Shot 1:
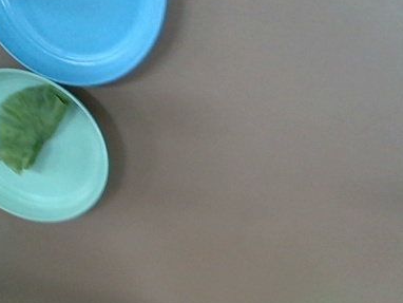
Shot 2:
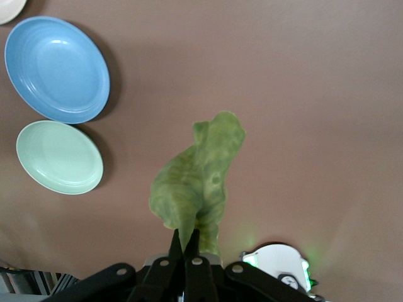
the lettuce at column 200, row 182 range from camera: 155 mm
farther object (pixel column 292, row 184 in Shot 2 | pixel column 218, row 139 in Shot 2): pixel column 292, row 184 in Shot 2
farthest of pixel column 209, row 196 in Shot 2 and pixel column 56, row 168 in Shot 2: pixel column 56, row 168 in Shot 2
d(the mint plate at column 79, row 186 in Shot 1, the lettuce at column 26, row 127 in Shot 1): 94 mm
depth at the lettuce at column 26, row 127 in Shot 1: 477 mm
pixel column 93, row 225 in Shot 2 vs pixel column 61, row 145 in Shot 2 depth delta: 130 mm
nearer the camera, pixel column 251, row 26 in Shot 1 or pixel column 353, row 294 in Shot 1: pixel column 251, row 26 in Shot 1
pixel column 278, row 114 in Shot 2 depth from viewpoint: 500 mm
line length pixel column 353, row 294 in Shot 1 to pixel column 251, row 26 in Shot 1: 376 mm
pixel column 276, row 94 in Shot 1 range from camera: 443 mm
